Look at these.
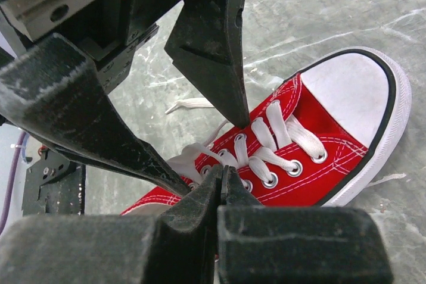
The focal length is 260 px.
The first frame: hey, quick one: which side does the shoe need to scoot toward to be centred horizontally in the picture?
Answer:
left
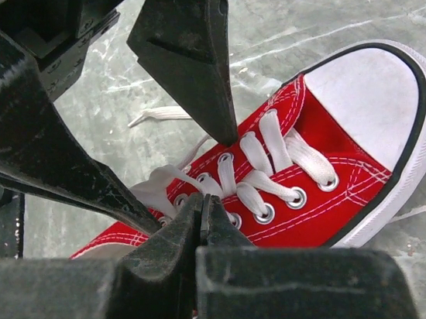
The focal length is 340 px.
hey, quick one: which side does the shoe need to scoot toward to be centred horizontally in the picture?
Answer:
left
